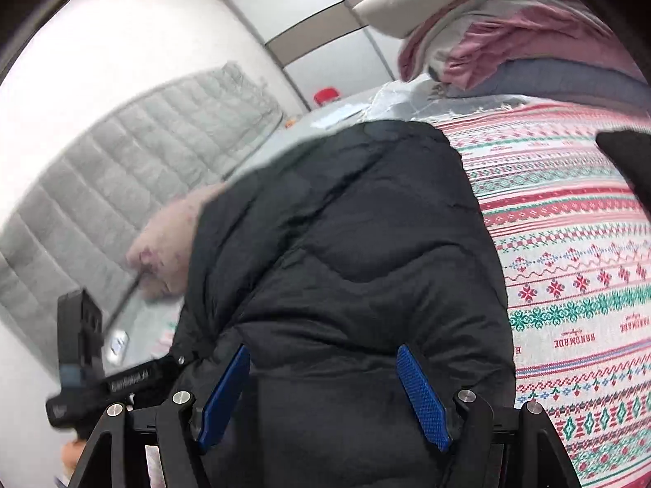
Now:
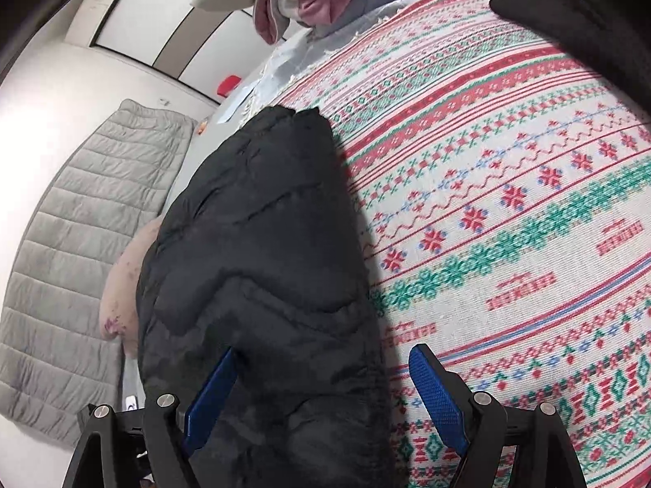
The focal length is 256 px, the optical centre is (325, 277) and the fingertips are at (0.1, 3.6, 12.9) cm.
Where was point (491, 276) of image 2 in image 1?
[559, 326]
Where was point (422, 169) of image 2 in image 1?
[528, 245]
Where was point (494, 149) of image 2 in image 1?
[576, 249]
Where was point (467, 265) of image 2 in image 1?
[546, 316]
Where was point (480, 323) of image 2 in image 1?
[549, 354]
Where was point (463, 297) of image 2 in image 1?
[540, 335]
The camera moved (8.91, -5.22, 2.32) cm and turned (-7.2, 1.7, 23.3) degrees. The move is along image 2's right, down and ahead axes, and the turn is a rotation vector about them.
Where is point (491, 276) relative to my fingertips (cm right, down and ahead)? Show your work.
Match in image 1: (559, 326)
Lens distortion: too large to triangulate
Depth ≈ 11.2 cm
Right of the camera ≈ 8.6 cm
Down from the camera ≈ -0.1 cm
From the fingertips = (right, down, depth) - fingertips = (8.6, -0.1, 11.2) - (0.1, 3.6, 12.9) = (8.5, -3.7, -1.7) cm
Would closing now pinch that exact spot? no
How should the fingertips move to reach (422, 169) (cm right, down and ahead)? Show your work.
Match in image 1: (528, 245)
Lens distortion: too large to triangulate
Depth ≈ 16.1 cm
Right of the camera ≈ 6.9 cm
Down from the camera ≈ -7.6 cm
From the fingertips = (right, down, depth) - fingertips = (6.9, -7.6, 16.1) - (0.1, 3.6, 12.9) = (6.8, -11.2, 3.2) cm
Would closing now pinch that exact spot? no
